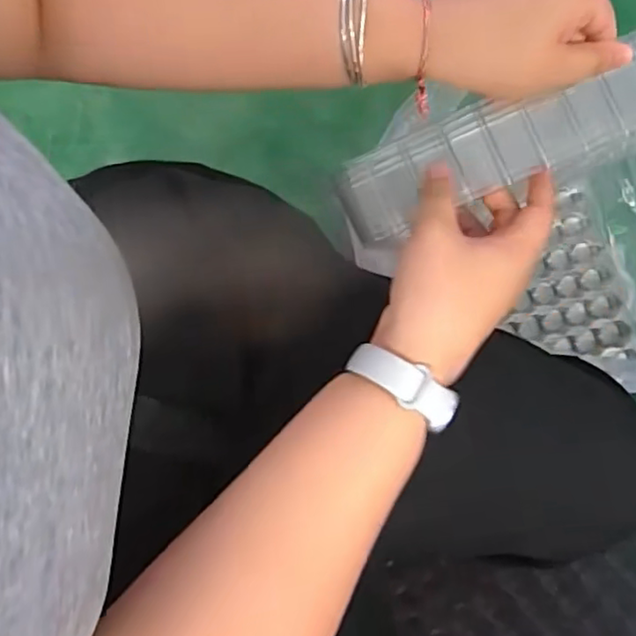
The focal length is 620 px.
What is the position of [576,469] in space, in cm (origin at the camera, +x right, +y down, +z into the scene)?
(19.8, 10.9, 48.0)

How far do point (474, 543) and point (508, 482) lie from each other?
0.053 meters

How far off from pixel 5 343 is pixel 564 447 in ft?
1.351

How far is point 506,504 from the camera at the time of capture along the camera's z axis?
0.497m

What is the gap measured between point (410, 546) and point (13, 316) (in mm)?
403

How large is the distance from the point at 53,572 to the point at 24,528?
21 millimetres

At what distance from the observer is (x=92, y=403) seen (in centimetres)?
22.4

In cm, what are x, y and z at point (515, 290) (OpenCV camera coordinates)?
(10.7, -1.7, 32.5)

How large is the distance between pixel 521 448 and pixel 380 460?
0.244 meters

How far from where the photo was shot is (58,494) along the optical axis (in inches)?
8.41

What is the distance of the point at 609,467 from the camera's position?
471 mm

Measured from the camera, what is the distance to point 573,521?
1.582ft

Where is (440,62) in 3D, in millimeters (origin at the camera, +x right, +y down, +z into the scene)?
(66, -139, 306)

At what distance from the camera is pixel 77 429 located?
218mm

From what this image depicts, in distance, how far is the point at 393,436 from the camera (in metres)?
0.296

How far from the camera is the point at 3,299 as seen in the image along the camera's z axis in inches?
7.71

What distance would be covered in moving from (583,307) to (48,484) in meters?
0.770

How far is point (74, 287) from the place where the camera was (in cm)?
21.6
